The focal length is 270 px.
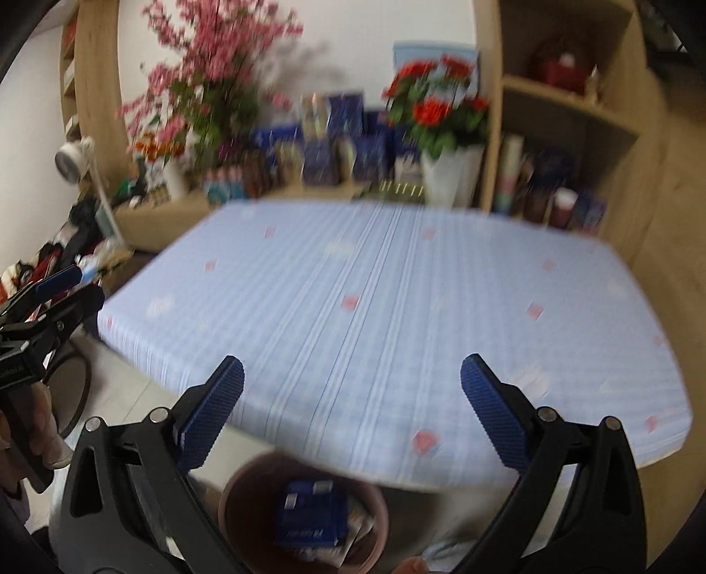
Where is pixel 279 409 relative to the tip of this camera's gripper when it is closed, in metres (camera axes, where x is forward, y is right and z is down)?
(0.148, -0.085, 0.106)

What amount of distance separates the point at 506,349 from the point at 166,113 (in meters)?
1.317

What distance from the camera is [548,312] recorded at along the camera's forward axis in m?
0.354

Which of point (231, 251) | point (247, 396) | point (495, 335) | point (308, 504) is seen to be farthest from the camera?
point (231, 251)

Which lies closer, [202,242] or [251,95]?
[202,242]

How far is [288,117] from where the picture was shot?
961 mm

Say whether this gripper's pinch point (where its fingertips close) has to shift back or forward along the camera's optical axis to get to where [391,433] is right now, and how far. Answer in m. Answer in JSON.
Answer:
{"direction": "forward", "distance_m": 0.120}

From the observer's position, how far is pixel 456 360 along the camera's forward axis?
1.024 feet

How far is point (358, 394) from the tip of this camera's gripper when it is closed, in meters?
0.183

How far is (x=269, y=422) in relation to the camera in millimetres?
269

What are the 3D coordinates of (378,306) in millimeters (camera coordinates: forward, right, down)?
(396, 36, 34)

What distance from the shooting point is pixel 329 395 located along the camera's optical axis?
28.9 centimetres

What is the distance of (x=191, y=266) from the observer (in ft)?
1.701

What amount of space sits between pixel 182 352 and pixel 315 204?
51.3 cm

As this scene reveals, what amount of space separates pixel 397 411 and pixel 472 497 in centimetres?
55.0

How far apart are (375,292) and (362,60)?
0.870 meters

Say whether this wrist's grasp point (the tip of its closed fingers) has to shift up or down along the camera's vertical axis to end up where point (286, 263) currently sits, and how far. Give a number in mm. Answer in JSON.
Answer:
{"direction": "up", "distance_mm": 73}

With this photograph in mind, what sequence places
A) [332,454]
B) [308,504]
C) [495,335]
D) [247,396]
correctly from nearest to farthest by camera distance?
1. [332,454]
2. [247,396]
3. [495,335]
4. [308,504]

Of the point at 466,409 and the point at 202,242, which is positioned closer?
the point at 466,409

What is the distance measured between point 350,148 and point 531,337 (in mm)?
770

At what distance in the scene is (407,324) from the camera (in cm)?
36.5

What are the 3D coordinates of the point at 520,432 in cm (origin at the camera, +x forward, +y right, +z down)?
(6.0, 4.9, 4.4)

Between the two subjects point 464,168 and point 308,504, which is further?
point 464,168

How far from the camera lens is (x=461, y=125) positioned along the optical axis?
500mm

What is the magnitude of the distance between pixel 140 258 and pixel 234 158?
0.622m

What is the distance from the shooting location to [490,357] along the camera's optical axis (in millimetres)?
309

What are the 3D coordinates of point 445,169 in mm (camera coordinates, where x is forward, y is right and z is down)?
(593, 221, -275)
